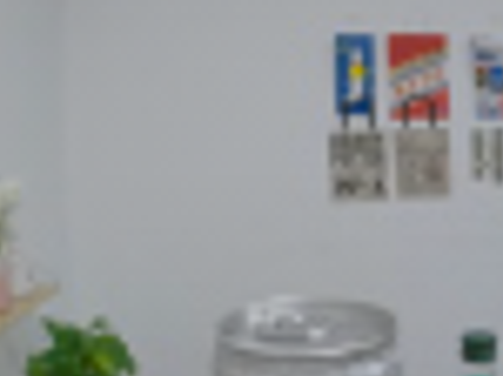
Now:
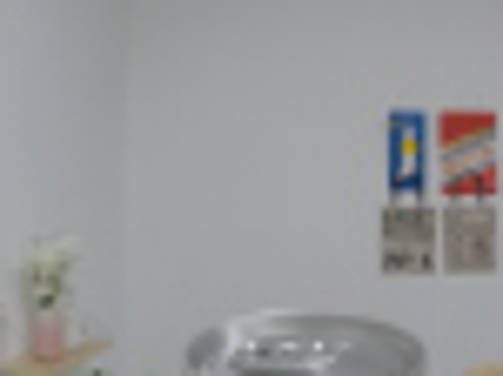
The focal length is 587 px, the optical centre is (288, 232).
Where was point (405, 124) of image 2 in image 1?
[352, 47]
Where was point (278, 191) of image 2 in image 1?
[223, 121]
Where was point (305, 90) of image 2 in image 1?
[248, 16]
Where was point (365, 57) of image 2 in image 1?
out of view
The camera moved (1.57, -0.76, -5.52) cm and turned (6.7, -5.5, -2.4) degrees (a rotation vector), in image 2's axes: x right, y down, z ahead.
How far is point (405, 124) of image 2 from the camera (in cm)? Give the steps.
Match in image 1: (352, 47)
Lens distortion: too large to triangulate
Depth ≈ 197.0 cm
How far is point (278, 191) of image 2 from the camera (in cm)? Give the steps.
Match in image 1: (223, 121)
Lens distortion: small
Without the rotation = (223, 121) rotated by (-6.7, 5.5, 2.4) degrees = (283, 190)
Parallax in x = 283 − 278 = 5 px, too small to triangulate
Depth ≈ 202.1 cm
